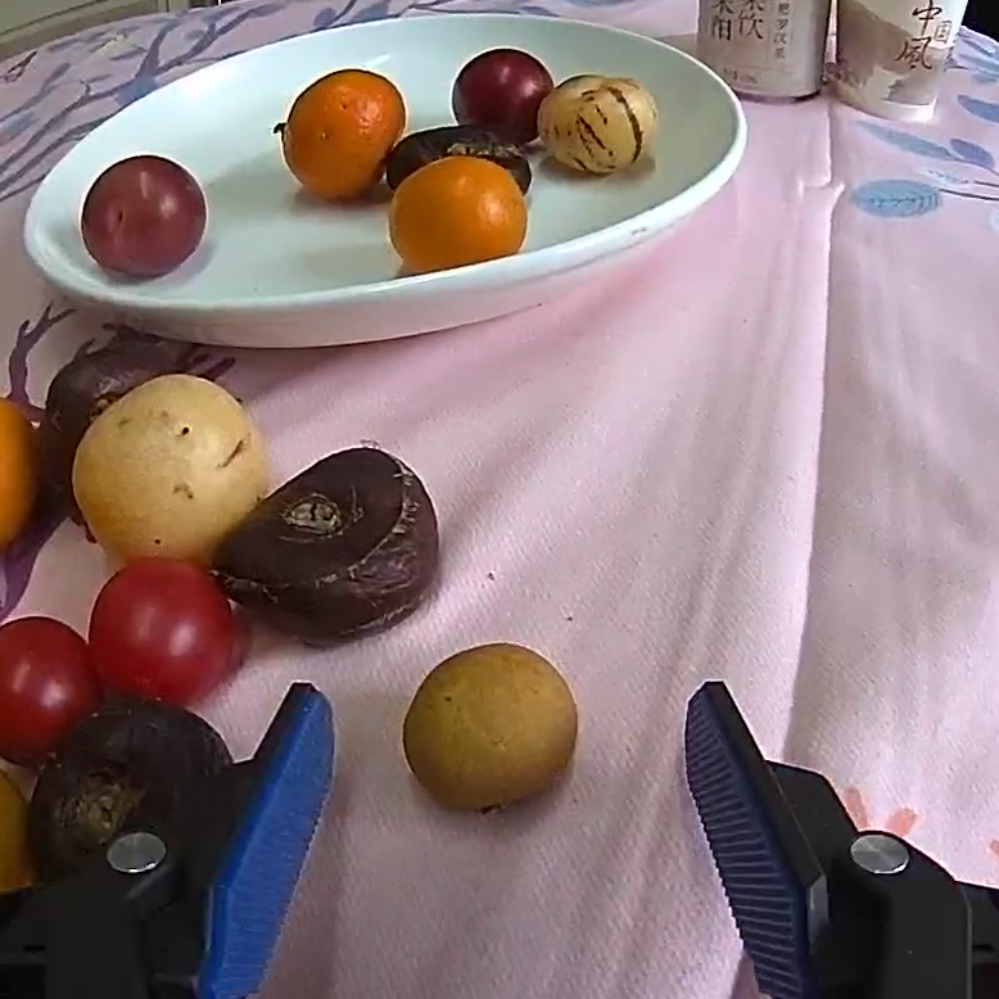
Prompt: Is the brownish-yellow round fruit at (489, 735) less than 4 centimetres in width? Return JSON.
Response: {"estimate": true}

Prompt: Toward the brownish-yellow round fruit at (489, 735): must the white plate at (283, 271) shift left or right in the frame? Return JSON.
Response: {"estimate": "right"}

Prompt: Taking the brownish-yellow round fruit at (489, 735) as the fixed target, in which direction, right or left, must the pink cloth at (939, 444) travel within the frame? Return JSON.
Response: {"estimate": "left"}

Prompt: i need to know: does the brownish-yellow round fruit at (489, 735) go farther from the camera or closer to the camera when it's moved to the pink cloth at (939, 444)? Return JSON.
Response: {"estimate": "farther"}

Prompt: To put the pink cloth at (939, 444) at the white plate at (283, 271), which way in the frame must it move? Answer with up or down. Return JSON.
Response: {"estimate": "up"}

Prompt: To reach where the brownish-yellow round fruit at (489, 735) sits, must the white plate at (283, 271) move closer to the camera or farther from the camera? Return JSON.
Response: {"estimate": "closer"}

